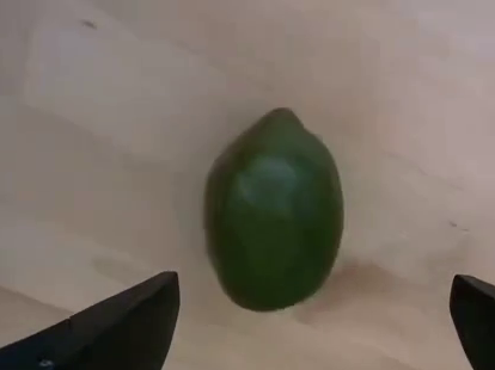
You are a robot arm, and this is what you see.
Q1. How far to go forward till I'm level with the green avocado located at (276, 211)?
[A] 4.9 centimeters [B] 2.4 centimeters
A1. [B] 2.4 centimeters

Q2. Say the move that gets the fingers lined up with the green avocado located at (276, 211). Give it in cm.
A2. 0.8 centimeters to the left / 1.4 centimeters up

